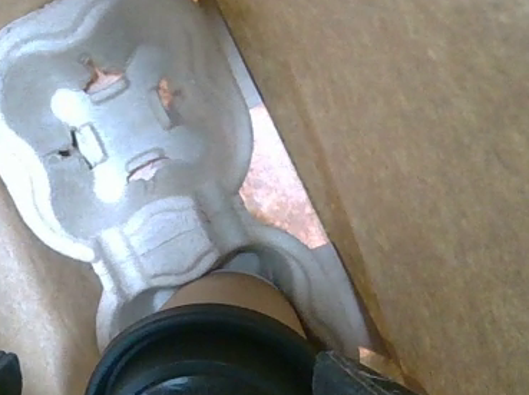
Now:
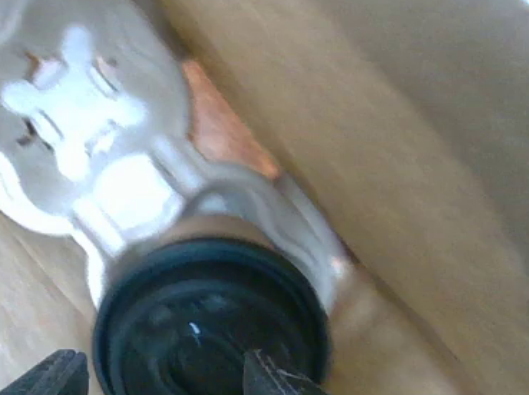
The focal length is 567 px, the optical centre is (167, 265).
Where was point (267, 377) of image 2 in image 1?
on the gripper
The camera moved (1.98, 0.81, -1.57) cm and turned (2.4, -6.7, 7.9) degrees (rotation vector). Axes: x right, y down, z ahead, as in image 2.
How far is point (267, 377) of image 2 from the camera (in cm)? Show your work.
Same point in image 1: it moves with the camera, so can't triangulate
Depth by eye ≈ 11.8 cm
